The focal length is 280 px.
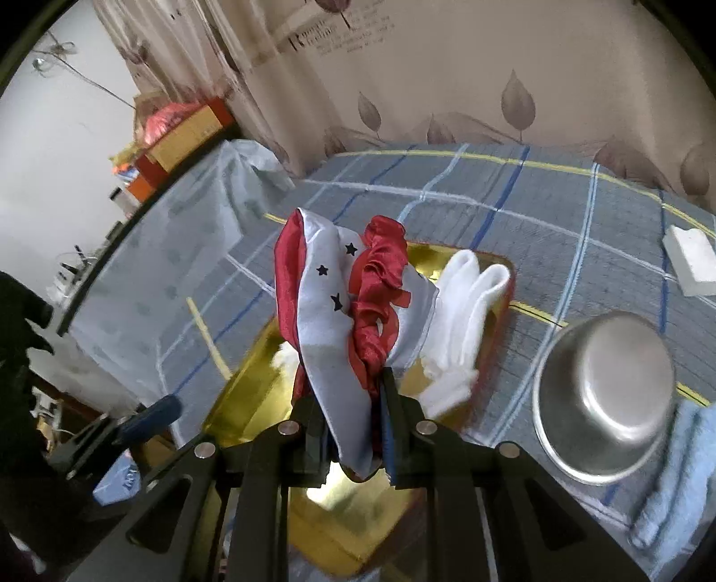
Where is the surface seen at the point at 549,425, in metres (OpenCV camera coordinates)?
(0.124, 0.078, 0.133)

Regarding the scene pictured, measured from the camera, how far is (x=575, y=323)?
0.166m

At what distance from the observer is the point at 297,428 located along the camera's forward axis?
0.251 ft

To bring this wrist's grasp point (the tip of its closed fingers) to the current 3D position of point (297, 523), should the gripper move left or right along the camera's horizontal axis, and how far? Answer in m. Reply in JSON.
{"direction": "left", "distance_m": 0.046}

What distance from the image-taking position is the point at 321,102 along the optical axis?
1.545 feet

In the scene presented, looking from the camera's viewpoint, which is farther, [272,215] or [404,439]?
[272,215]

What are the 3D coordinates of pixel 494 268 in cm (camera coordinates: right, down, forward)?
(9.1, -2.3, 16.6)

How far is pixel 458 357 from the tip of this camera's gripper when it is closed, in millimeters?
64

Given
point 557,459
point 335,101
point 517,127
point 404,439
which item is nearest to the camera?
point 404,439

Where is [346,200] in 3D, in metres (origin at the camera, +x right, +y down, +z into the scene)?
(-0.016, -0.159, 0.404)

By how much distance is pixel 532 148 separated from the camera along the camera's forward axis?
0.935ft

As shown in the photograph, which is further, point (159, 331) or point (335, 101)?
point (159, 331)

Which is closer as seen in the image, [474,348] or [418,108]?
[474,348]

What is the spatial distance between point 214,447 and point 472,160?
0.419m

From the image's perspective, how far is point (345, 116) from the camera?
48.6cm

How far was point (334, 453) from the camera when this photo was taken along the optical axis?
0.081 m

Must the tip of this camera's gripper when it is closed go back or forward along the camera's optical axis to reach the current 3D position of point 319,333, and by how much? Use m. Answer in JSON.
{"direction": "back", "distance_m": 0.036}

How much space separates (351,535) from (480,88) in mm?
514

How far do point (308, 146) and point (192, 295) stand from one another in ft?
1.359

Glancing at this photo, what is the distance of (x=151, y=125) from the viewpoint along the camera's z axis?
590 mm

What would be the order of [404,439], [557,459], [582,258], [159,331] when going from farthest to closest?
1. [159,331]
2. [582,258]
3. [557,459]
4. [404,439]

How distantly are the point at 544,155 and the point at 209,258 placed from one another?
3.034ft

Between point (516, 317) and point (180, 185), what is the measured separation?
0.906 m

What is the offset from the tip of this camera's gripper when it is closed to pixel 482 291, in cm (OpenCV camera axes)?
(7.8, -4.4, 3.2)

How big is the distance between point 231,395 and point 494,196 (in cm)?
34.7

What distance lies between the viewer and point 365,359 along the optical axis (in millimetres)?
97

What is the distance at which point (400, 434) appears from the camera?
7.2cm
